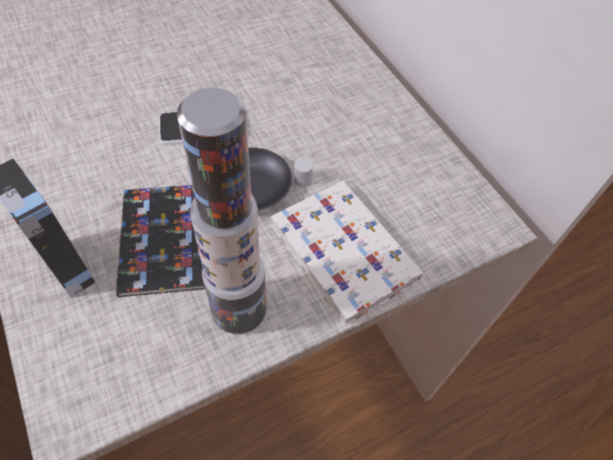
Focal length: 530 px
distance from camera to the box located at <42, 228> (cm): 59
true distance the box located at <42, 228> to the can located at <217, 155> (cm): 29
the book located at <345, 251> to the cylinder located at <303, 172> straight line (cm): 15
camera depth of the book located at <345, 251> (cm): 74
